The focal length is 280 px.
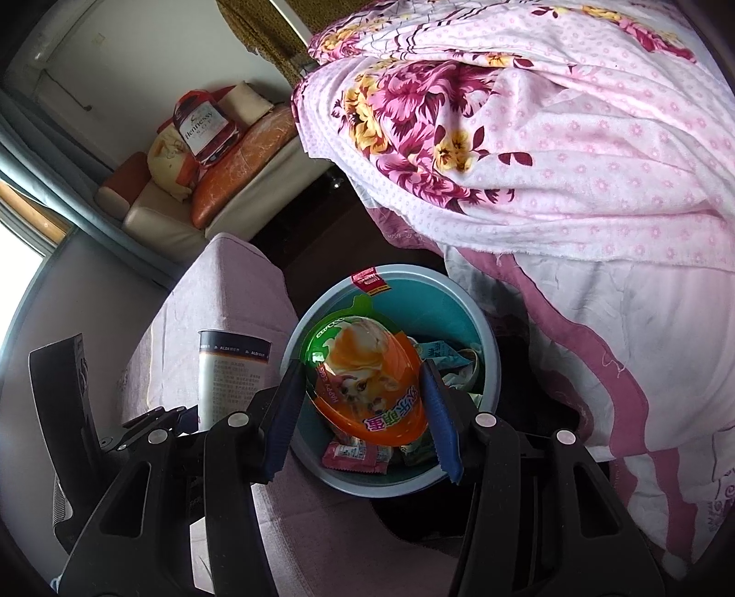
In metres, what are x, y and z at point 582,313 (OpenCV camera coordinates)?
(0.159, 0.012, 0.159)

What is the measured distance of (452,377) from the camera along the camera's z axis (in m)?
0.347

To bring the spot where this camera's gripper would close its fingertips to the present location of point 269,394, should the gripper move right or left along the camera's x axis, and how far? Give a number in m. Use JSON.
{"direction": "left", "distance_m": 0.033}

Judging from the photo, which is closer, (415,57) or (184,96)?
(415,57)

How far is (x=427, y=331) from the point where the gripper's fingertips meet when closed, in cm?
28.3

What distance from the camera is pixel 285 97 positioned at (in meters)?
1.345

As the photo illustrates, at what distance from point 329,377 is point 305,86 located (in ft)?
2.037

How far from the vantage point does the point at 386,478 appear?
228 millimetres

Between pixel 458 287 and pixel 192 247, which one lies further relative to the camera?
pixel 192 247

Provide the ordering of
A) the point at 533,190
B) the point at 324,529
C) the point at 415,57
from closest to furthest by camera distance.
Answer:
the point at 533,190
the point at 324,529
the point at 415,57

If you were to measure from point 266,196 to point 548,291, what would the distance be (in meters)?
1.111

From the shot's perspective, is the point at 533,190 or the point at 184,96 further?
the point at 184,96

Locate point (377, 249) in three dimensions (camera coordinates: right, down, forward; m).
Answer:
(0.053, -0.170, 1.002)

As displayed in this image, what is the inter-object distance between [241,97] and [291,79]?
28.9 cm

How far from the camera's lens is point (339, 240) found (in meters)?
1.125

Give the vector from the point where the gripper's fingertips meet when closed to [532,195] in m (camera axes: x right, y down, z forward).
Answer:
(0.100, -0.097, 0.010)

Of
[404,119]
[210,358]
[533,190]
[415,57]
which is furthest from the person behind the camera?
[415,57]

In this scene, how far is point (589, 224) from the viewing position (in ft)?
0.352

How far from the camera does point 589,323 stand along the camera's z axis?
0.524 feet

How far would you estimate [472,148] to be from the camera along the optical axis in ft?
0.568

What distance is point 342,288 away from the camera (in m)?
0.323

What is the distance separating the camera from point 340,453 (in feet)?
0.818

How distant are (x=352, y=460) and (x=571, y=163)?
0.296 m

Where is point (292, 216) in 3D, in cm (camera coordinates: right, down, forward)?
(-35.2, -39.8, 134.3)

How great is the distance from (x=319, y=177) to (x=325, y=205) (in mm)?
155

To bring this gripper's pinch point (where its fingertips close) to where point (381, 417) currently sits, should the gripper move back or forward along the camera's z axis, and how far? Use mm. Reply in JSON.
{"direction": "back", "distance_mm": 23}

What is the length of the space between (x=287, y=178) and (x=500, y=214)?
3.513ft
